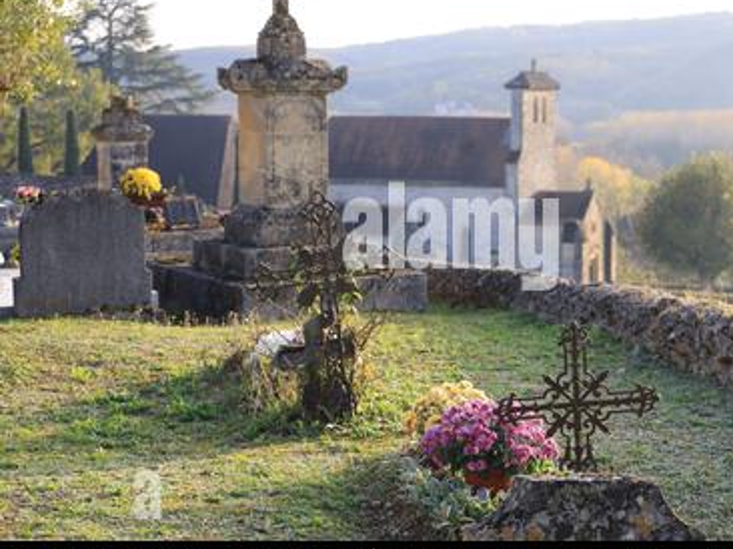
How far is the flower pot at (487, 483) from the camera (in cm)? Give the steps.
Edges: (464, 480), (511, 480)
Physical size ≈ 27.5 cm
Size in the image = 511 − 464 = 47 px
Focal length ≈ 1360 px
Distance from the camera = focal length × physical size ÷ size in the image = 1360 × 27.5 ÷ 47 = 795.7 cm
